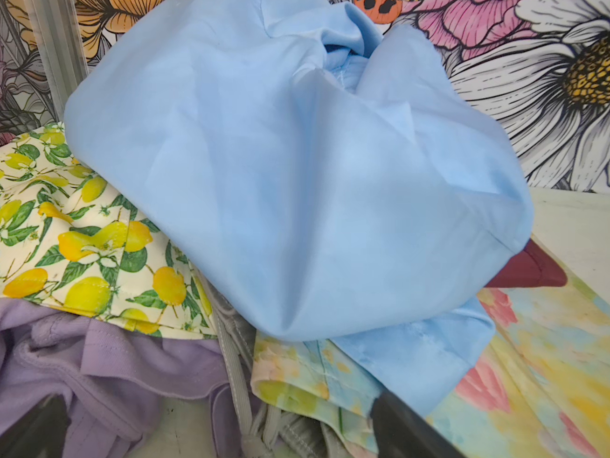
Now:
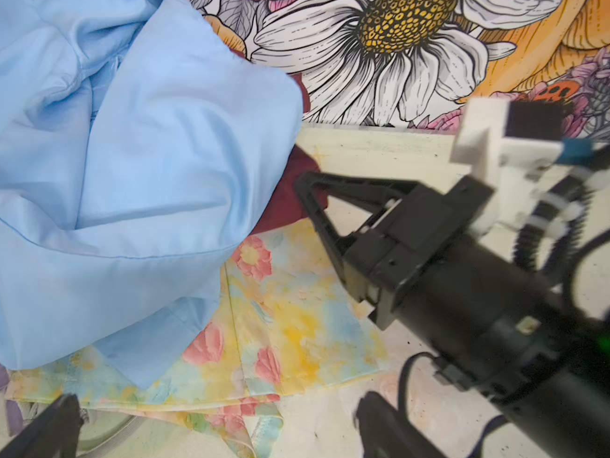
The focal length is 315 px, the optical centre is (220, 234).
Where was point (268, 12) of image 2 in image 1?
[460, 61]
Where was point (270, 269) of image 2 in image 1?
[513, 315]
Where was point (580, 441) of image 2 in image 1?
moved
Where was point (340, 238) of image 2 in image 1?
moved
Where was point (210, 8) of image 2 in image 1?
hidden
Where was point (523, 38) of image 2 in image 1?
out of view
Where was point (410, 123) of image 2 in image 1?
out of view
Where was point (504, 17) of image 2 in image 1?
out of view
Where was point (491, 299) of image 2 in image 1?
out of view
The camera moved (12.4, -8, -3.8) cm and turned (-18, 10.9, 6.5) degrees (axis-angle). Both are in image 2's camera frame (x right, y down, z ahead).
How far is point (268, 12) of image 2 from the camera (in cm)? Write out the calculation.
Same point in image 1: (460, 61)
Lens distortion: small, but non-square pixels can throw off triangulation
Estimated depth ≈ 35.7 cm
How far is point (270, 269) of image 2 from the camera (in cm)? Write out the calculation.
Same point in image 1: (513, 315)
Lens distortion: small
With the camera's turn undone = (513, 315) rotated by (18, -10.9, -6.5) degrees = (415, 185)
Disparity in x = 415 − 270 = 145 px
Pixels from centre = 415 − 220 = 195 px
Depth = (focal length × move right − pixels from centre × move ahead) ÷ disparity = (315 × 12.4 − 195 × (-3.8)) ÷ 145 = (3906 − (-741)) ÷ 145 = 4647 ÷ 145 = 32.0 cm
